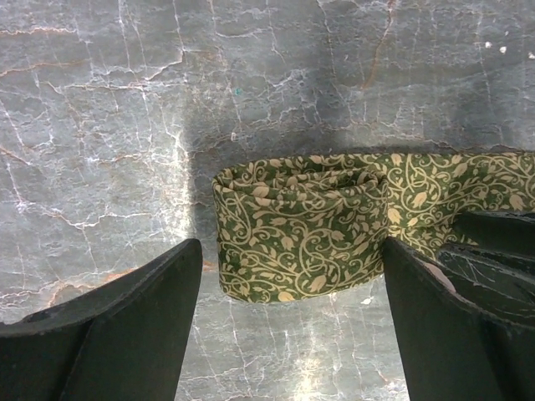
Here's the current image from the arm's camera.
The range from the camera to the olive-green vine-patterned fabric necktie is 0.13 m.
